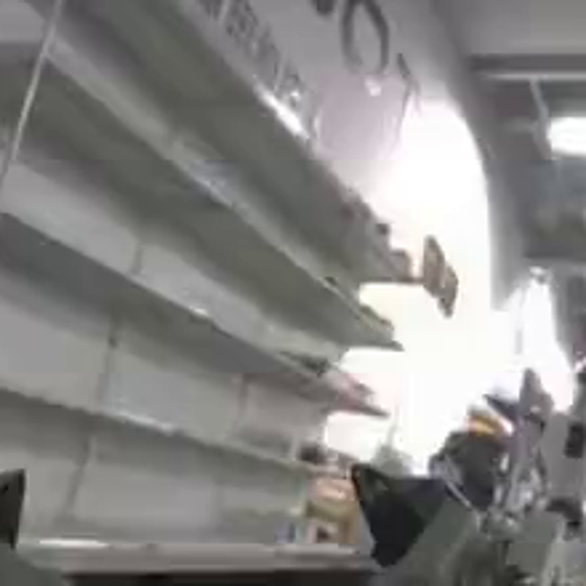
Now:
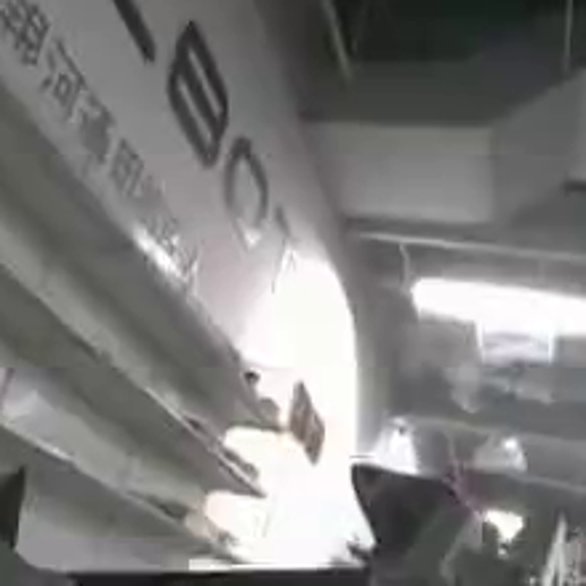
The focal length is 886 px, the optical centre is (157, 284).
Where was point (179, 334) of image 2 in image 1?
[308, 189]
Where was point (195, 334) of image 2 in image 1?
[324, 190]
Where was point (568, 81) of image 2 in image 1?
out of view
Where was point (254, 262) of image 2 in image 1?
[378, 113]
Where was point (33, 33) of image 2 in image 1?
out of view
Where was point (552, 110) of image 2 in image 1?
out of view
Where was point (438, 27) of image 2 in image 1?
out of view
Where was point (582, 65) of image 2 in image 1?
out of view
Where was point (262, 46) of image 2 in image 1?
out of view
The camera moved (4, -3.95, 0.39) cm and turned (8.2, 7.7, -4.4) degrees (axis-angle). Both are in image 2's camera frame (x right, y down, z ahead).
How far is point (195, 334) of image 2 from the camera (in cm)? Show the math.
In image 1: (324, 190)
Lens distortion: small
Without the rotation = (324, 190) rotated by (-8.2, -7.7, 4.4) degrees = (204, 326)
Disparity in x = 204 - 195 = 9 px, too small to triangulate
Depth by eye ≈ 338.9 cm
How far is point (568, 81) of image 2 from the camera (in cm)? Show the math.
In image 1: out of view, so can't triangulate
Depth by eye ≈ 457.9 cm
